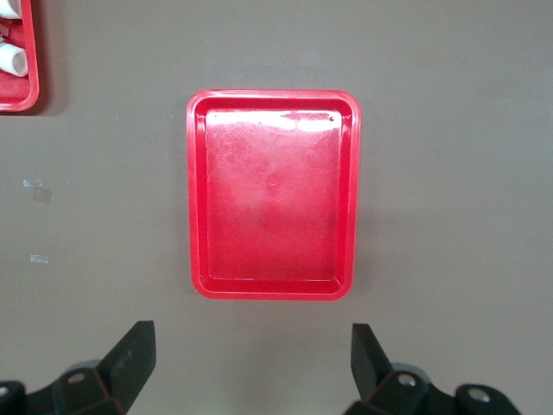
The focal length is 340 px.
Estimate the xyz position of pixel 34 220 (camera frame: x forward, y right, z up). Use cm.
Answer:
(56.9, -41.9, -1.9)

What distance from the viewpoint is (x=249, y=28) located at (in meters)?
0.514

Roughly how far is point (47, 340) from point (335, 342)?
52.4 cm

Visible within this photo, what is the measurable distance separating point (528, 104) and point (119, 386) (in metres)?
0.648

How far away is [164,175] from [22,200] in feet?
0.826

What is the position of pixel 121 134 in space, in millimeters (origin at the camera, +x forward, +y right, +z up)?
(544, -257, 122)

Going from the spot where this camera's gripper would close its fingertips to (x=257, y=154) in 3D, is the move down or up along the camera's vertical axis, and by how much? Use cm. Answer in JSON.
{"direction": "up", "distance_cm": 14.8}

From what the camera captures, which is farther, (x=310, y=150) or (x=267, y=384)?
(x=267, y=384)

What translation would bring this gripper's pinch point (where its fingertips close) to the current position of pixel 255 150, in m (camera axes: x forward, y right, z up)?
(0.379, -0.027, 0.154)

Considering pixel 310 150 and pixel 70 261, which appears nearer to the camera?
pixel 310 150

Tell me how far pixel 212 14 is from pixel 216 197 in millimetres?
285

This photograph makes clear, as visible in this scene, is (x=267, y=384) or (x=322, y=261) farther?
(x=267, y=384)

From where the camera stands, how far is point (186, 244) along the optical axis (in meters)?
0.570

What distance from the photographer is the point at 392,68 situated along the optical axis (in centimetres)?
51.9

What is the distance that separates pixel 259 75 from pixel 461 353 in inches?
23.29

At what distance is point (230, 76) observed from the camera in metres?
0.526

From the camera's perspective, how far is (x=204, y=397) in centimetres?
61.5

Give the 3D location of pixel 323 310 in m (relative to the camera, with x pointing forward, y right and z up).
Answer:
(0.584, 0.078, -0.178)

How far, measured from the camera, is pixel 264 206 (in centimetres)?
55.7

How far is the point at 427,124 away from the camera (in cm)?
53.1

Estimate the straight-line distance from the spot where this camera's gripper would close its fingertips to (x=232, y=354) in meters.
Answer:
0.487

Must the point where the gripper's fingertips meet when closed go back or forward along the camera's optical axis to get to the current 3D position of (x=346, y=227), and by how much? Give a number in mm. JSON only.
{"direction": "forward", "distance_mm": 377}

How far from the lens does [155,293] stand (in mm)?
585

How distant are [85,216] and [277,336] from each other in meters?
0.392

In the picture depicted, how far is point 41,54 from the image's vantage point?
52.6 cm
